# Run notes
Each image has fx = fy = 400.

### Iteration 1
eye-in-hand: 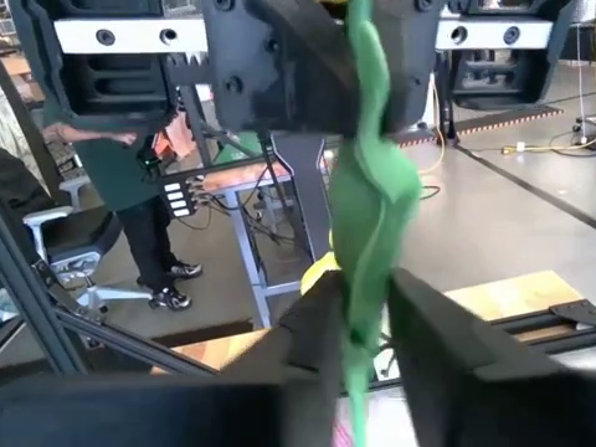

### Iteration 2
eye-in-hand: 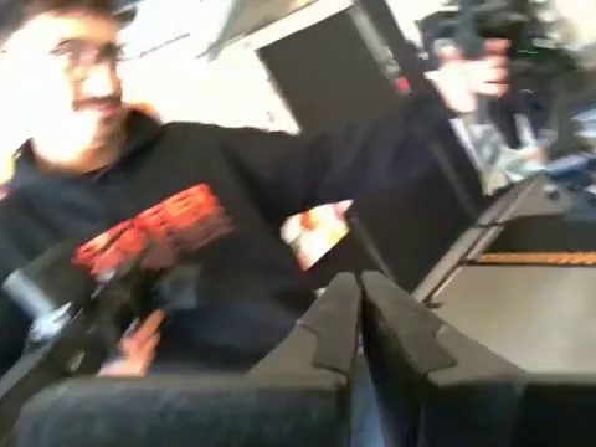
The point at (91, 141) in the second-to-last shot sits 2.090m from the camera.
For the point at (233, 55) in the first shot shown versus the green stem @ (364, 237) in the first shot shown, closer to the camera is the green stem @ (364, 237) in the first shot shown.
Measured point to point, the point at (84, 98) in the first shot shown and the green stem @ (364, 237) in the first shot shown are 0.110m apart.
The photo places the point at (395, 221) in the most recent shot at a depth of 2.521m.
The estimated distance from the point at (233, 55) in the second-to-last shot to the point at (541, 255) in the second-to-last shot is 2.546m.
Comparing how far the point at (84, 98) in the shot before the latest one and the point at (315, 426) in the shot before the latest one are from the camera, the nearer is the point at (315, 426) in the shot before the latest one.
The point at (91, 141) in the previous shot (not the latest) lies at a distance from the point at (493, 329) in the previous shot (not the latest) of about 2.336m.
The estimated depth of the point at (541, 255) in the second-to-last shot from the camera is 2.227m.
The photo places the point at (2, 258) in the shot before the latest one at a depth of 0.489m.
